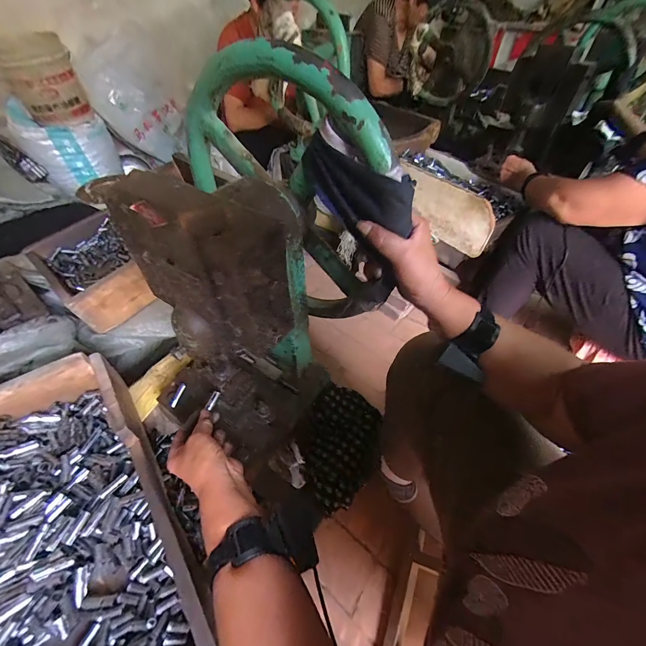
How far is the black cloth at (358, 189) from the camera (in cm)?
34.2
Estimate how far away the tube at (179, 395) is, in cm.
52.5
